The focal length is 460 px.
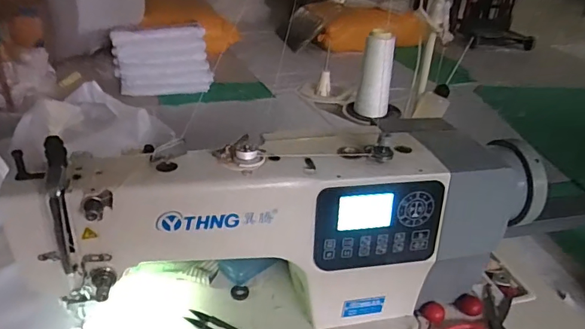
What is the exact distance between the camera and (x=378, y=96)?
0.91 meters

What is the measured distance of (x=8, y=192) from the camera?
1.425 ft

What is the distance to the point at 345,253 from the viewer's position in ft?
1.72

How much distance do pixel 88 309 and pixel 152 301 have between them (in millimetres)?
77

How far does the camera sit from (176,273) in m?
0.66

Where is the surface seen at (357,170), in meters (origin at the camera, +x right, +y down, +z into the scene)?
(0.070, 0.006, 0.500)

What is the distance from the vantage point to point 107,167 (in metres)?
0.48

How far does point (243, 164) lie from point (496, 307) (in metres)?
0.43

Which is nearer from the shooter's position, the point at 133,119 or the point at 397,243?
the point at 397,243

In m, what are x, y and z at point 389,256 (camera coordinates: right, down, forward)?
(0.112, 0.106, 0.537)

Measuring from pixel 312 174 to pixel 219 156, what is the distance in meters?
0.10

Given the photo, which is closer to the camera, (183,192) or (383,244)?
(183,192)

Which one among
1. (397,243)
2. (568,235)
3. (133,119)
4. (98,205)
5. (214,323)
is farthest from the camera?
(568,235)

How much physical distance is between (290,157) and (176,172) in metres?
0.12

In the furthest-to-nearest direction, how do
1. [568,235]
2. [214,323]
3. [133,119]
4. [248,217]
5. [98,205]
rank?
[568,235] > [133,119] > [214,323] > [248,217] > [98,205]

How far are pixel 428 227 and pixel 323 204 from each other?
135 millimetres

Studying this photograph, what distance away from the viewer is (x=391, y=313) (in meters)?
0.63

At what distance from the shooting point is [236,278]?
0.65 metres

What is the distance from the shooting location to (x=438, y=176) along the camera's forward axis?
0.52 m

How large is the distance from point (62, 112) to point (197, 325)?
48.07 inches

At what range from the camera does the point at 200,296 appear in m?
0.63

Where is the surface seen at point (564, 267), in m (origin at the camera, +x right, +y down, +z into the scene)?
(1.050, 0.399, 1.794)
